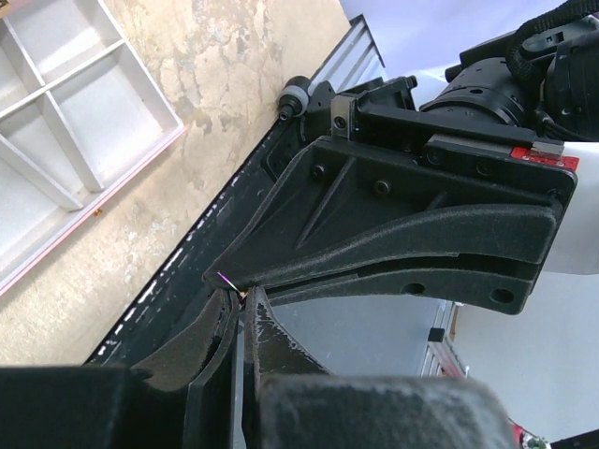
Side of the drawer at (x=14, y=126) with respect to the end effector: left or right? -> left
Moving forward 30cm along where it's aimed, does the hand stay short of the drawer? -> no
